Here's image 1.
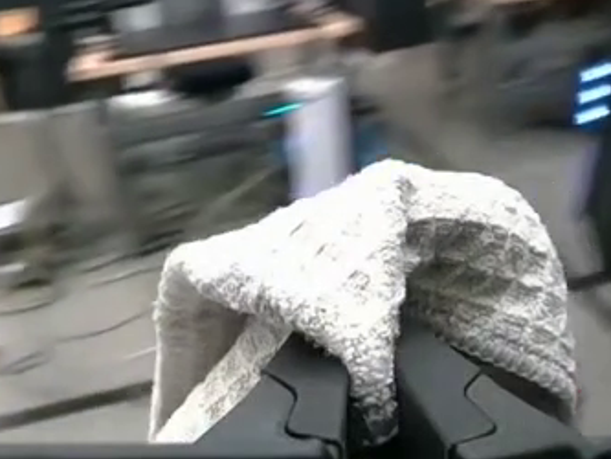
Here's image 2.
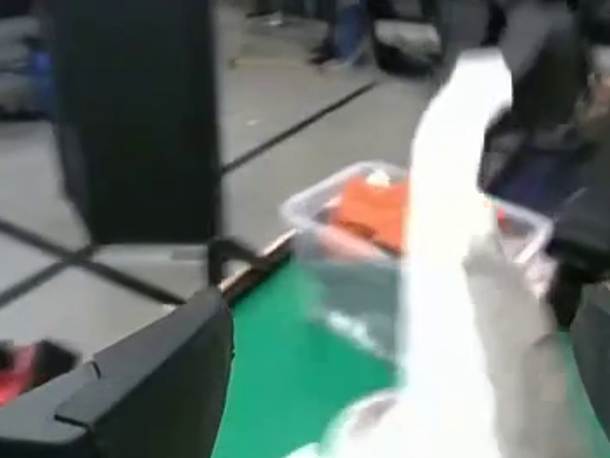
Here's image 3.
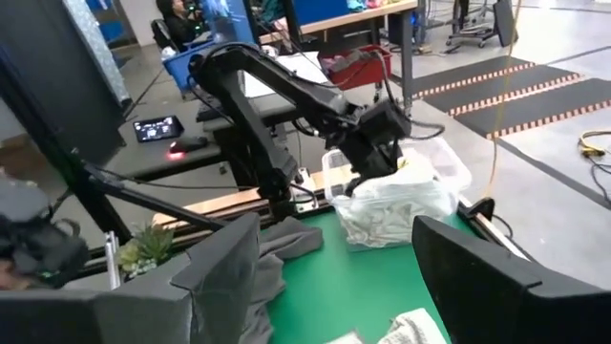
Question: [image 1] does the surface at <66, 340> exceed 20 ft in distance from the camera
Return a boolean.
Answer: False

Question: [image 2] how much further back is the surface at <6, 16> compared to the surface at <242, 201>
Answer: ~1.5 ft.

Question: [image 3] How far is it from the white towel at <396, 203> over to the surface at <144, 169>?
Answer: ~2.6 ft.

